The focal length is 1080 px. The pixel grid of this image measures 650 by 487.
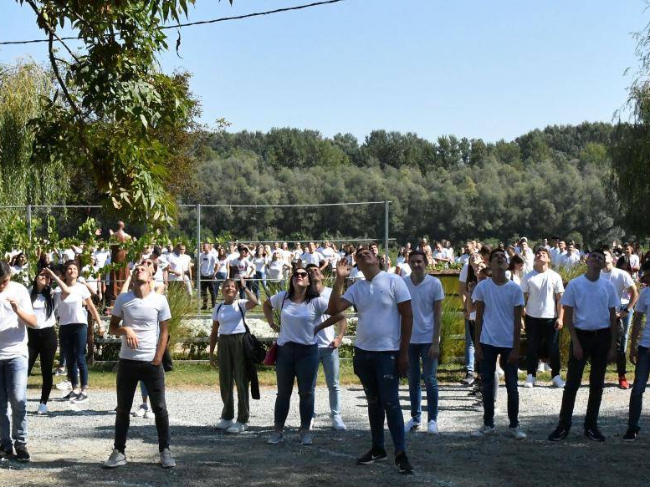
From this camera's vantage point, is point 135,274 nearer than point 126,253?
Yes

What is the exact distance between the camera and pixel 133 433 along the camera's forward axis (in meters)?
11.1

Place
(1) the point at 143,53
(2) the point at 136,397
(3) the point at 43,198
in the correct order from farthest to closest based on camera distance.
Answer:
(3) the point at 43,198 → (2) the point at 136,397 → (1) the point at 143,53

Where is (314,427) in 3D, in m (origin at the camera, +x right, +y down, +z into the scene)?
(-0.12, 1.97, 11.54)

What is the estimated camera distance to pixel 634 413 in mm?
10575

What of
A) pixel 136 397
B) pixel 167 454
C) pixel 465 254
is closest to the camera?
pixel 167 454

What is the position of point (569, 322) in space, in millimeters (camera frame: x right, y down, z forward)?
(2406, 776, 10618)

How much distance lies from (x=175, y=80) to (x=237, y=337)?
12.6ft

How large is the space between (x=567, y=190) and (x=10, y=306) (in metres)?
61.8

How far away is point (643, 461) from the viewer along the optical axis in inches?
376

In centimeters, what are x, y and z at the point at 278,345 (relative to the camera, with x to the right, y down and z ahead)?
(-46, 100, 1059)

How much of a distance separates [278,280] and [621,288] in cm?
1151

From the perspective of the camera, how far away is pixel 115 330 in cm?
928

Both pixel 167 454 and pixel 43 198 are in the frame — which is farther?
pixel 43 198

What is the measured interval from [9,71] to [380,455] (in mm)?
20508

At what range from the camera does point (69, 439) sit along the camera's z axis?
10702 mm

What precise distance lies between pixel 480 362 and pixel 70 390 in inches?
206

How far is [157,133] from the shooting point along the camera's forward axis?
9686 millimetres

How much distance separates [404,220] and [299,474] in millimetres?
53297

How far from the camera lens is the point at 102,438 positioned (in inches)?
426

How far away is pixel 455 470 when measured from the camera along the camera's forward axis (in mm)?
9149

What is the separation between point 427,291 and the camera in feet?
37.4

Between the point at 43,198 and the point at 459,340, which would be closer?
the point at 459,340
